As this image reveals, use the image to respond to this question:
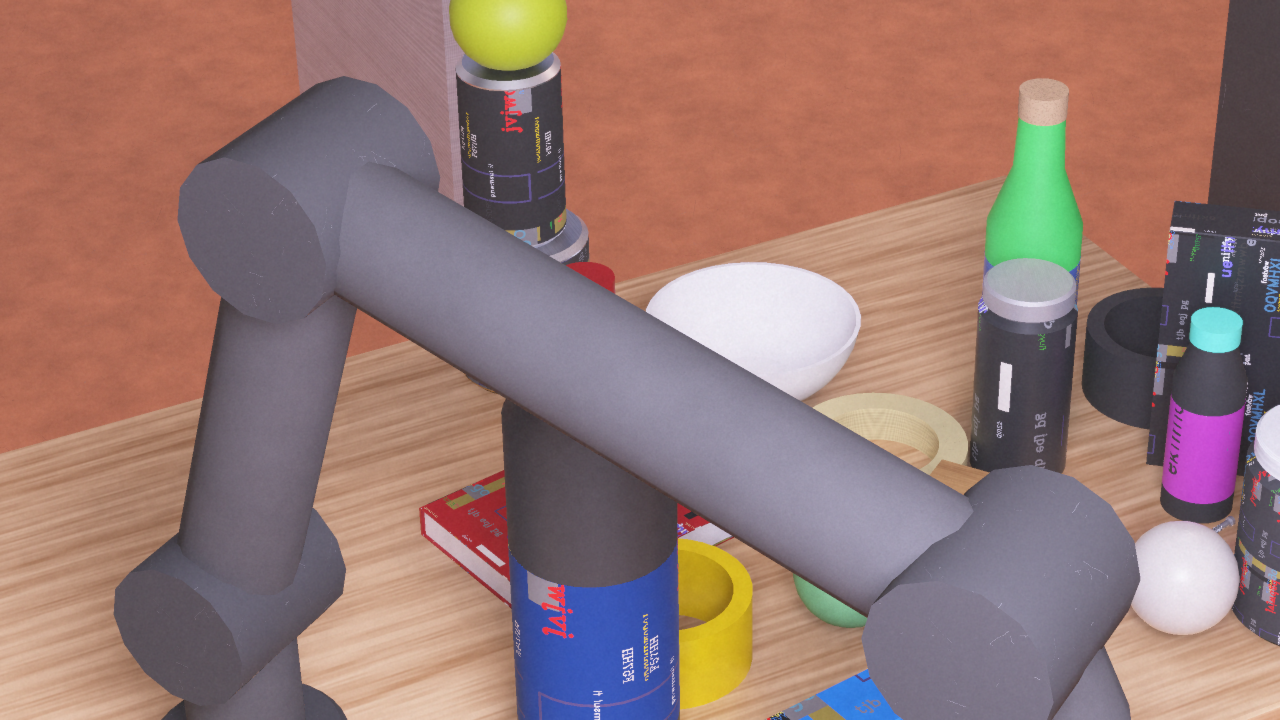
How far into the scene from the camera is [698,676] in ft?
5.024

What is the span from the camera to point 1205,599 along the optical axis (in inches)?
61.04

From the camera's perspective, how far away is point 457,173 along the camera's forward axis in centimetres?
335.9

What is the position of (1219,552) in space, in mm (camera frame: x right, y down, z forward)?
(329, 109, 1558)

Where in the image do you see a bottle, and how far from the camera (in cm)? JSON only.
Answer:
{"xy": [588, 576], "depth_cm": 137.9}

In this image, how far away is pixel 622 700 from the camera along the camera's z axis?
4.678 ft

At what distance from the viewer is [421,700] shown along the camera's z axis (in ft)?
5.090

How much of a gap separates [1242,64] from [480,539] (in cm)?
78.8

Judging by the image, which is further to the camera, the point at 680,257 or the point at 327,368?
the point at 680,257

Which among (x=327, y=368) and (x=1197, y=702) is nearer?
(x=327, y=368)

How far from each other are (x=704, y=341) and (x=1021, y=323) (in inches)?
10.65

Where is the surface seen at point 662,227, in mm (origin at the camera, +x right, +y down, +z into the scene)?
(30, -176, 3645)

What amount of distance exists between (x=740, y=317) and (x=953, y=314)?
15.2 cm

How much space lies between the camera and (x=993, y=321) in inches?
65.05

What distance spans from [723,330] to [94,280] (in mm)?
1872

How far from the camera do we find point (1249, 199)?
6.989ft

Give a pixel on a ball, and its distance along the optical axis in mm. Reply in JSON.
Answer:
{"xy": [1184, 578], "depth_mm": 1548}

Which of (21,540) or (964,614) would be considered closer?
(964,614)

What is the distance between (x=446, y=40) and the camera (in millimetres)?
3259
